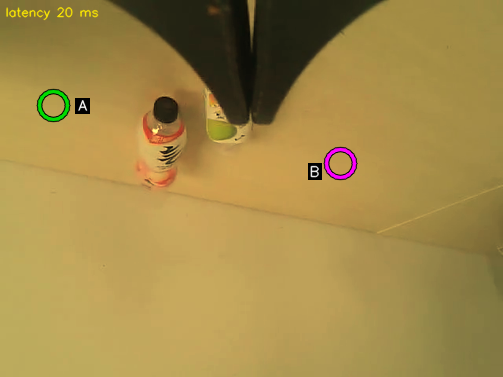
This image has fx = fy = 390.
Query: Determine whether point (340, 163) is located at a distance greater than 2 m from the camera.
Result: No.
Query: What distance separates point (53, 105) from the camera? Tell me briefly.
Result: It's about 0.535 m away.
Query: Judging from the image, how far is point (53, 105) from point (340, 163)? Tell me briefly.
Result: 0.477 m
